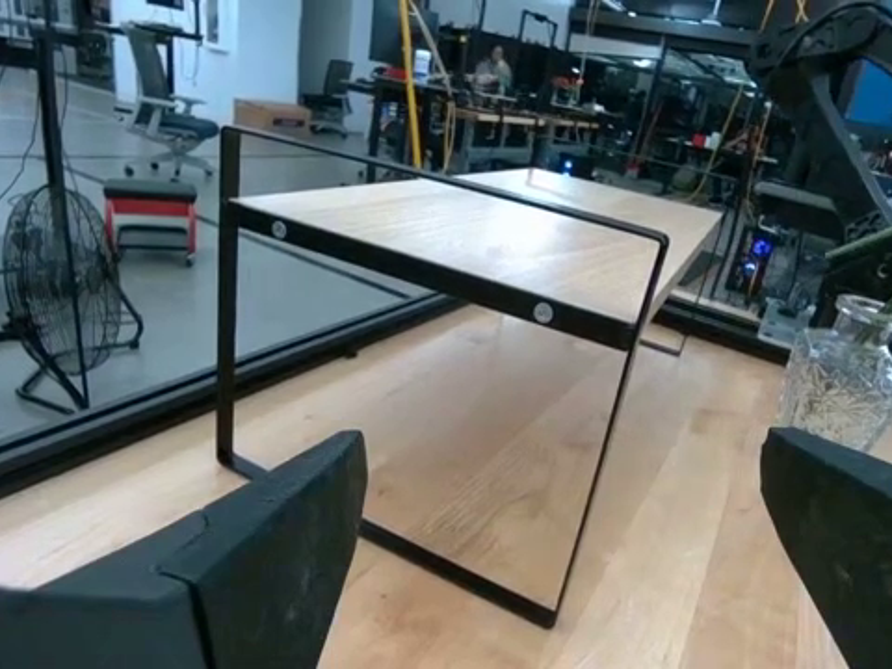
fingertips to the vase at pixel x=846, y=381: 339 mm
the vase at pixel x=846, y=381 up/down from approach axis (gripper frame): down 98 mm
